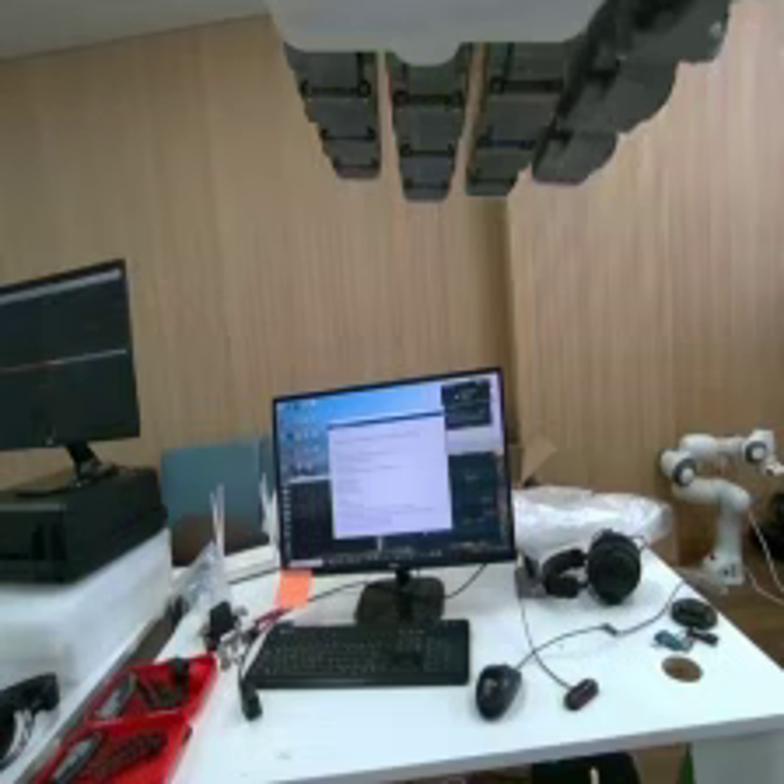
| the monitor at pixel (x=397, y=477) actual length | 53.7 cm |
